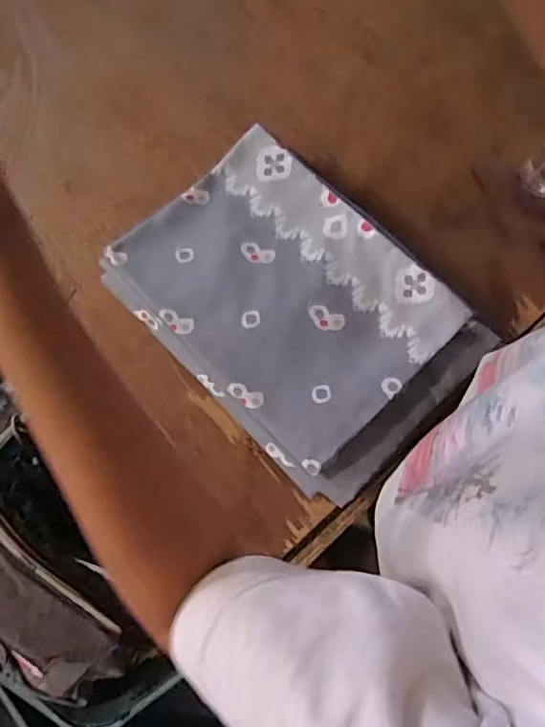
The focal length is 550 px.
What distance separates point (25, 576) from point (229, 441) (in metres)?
0.526

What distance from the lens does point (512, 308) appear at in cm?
67.3

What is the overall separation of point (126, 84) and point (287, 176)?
25.4cm

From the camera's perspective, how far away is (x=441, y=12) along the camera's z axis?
27.99 inches

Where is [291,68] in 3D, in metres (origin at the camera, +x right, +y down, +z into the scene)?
(0.024, -0.385, 0.722)

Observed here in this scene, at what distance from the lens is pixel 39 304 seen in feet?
0.824

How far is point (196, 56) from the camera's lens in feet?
2.310

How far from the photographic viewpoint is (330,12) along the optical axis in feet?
2.420

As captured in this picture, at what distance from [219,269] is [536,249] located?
15.01 inches

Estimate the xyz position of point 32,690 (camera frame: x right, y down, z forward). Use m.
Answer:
(-0.406, 0.554, 0.939)

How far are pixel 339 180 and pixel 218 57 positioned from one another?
0.725 ft

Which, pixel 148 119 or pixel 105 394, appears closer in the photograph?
pixel 105 394

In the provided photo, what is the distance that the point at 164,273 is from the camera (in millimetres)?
587

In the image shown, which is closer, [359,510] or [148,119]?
[359,510]

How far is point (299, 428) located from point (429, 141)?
40.4 centimetres

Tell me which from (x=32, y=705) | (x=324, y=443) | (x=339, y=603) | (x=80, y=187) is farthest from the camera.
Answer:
(x=32, y=705)

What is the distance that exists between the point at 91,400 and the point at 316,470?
0.313 m

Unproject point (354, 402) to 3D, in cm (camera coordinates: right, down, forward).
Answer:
(8.2, 3.9, 55.2)

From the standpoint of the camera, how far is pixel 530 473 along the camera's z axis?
248mm

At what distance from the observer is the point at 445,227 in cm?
67.7

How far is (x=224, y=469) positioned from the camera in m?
0.596

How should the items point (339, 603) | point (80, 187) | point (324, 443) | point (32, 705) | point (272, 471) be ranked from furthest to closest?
1. point (32, 705)
2. point (80, 187)
3. point (272, 471)
4. point (324, 443)
5. point (339, 603)

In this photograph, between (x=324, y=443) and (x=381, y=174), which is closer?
(x=324, y=443)
